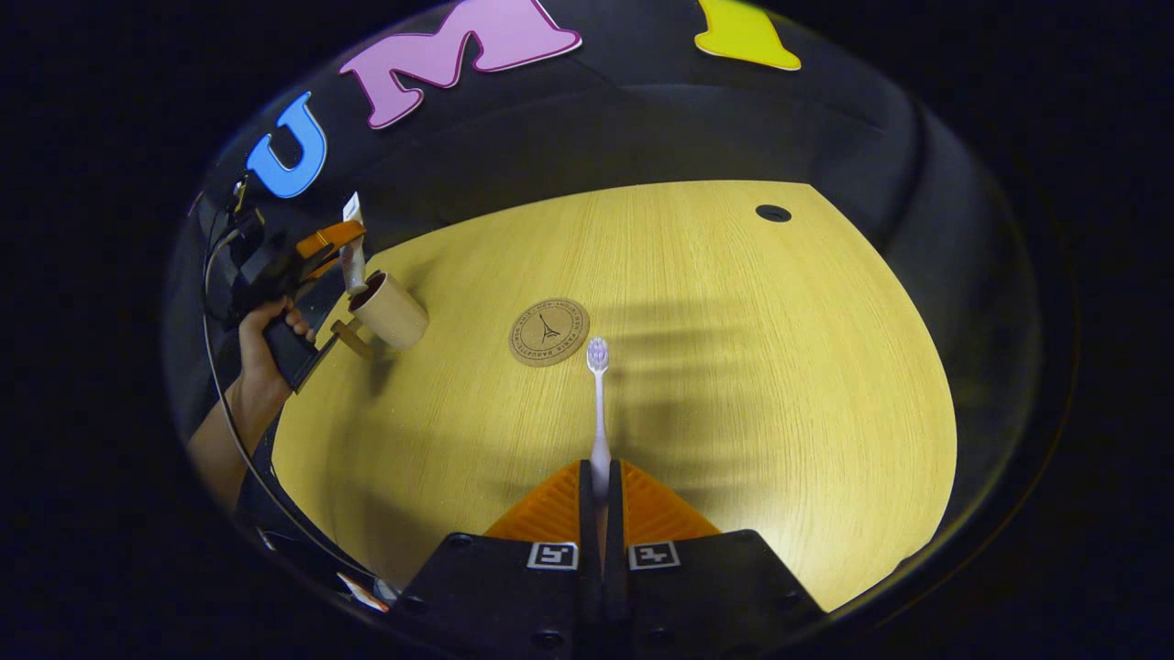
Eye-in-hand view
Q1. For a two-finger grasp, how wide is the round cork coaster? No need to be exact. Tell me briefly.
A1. About 9 centimeters.

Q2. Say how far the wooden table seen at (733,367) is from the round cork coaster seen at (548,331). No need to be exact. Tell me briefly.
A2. Looks like 19 centimeters.

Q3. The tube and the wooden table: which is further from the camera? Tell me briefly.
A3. It's the tube.

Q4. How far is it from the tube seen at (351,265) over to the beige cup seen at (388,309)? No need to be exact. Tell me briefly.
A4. About 9 centimeters apart.

